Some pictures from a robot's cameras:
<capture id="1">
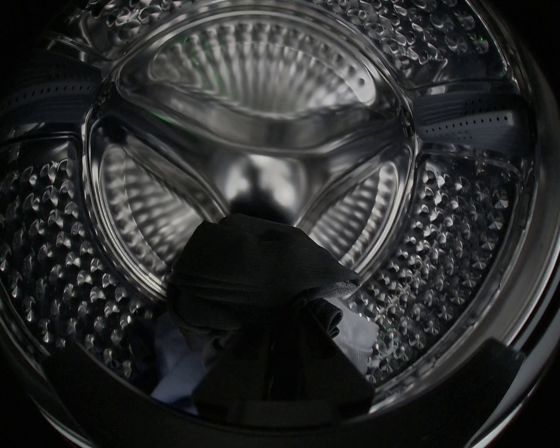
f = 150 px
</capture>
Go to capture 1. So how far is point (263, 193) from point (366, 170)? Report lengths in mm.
140
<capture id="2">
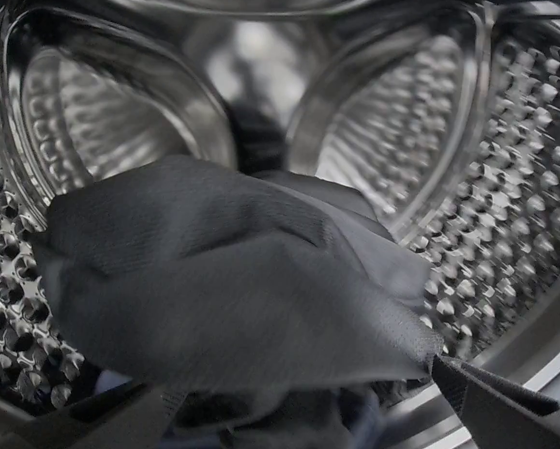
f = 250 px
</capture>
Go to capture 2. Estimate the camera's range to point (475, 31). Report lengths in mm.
179
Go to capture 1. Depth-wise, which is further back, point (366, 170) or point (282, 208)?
point (366, 170)
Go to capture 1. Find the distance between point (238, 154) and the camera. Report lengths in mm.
133
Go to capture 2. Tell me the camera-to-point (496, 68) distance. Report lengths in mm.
188
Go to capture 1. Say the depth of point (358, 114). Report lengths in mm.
150
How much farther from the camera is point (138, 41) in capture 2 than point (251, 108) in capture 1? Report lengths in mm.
33
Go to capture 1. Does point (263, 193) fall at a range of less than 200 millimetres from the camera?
Yes
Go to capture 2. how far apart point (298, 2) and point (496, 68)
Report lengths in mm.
224
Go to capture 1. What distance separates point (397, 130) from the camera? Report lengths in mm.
167
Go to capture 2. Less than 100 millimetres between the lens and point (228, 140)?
No
